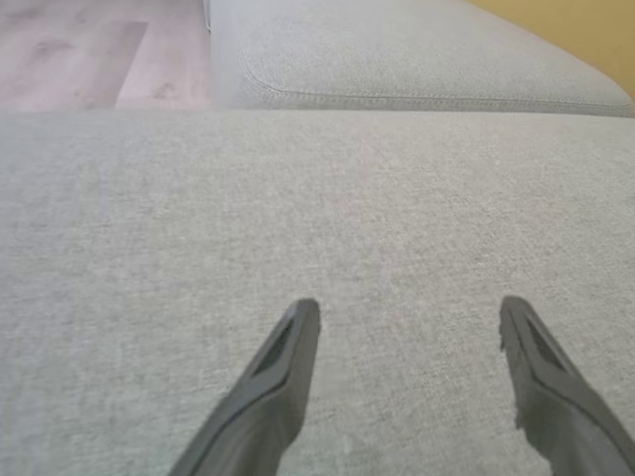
Checking pixel (543, 385) against pixel (462, 472), the farther from the camera turns out to be pixel (462, 472).
The distance between the lens and pixel (487, 370) is 0.129 metres.
The camera sees pixel (199, 311) at a depth of 0.150 metres.
The camera is separated from pixel (466, 283) by 0.160 metres.
